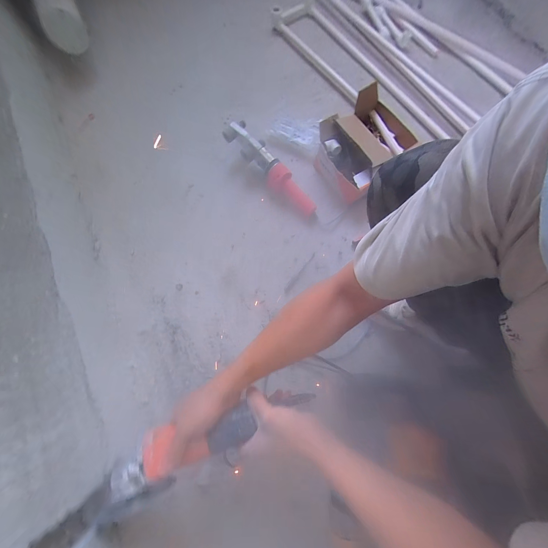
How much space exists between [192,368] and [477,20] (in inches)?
59.34

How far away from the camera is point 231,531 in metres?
0.48

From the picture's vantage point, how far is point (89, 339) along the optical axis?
0.52 meters

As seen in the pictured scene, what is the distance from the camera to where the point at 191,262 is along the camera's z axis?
26.41 inches

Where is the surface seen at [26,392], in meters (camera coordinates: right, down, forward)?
(-0.330, 0.158, 0.311)

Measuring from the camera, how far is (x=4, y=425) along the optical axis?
0.27 metres

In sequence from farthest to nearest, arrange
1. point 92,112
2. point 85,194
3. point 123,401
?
point 92,112, point 85,194, point 123,401

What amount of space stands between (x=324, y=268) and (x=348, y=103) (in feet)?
2.07

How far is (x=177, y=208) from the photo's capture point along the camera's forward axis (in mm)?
717

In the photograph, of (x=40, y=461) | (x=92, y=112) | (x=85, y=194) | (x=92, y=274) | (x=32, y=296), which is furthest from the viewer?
(x=92, y=112)

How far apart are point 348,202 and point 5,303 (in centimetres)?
74.7

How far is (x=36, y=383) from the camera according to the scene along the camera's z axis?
32.9 centimetres

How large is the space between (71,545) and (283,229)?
0.69 meters

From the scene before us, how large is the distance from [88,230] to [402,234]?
73.0cm

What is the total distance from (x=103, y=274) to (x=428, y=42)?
1339 mm

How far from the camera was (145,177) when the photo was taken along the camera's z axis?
29.03 inches

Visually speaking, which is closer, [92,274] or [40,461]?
[40,461]

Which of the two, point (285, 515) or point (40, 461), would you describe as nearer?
point (40, 461)

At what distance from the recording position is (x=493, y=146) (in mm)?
170

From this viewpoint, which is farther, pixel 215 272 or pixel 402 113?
pixel 402 113

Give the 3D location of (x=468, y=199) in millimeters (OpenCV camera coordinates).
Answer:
(156, -60, 188)

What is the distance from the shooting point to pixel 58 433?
32.5 cm

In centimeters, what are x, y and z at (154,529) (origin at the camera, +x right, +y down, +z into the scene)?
(-20.8, 44.6, 40.8)
